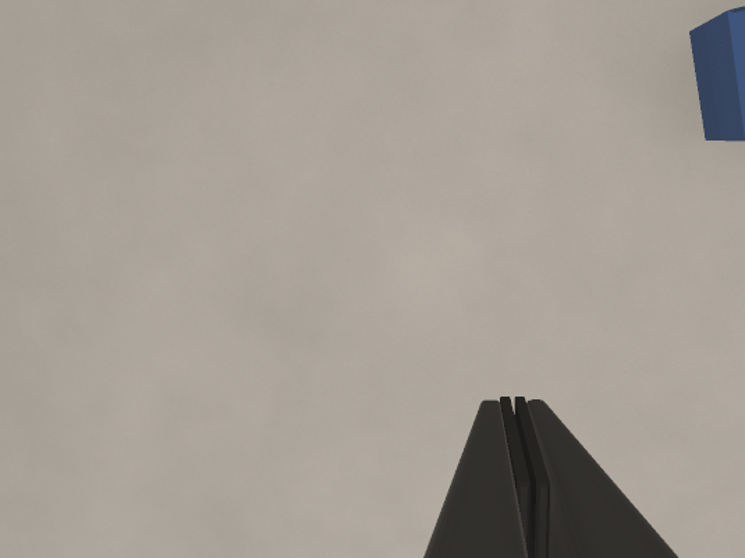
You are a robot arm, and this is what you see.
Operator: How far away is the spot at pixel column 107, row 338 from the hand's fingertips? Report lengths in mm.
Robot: Approximately 191 mm.
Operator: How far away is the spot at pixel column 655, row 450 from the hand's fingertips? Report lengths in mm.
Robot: Approximately 139 mm.
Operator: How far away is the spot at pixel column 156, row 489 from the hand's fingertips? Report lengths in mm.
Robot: Approximately 199 mm.
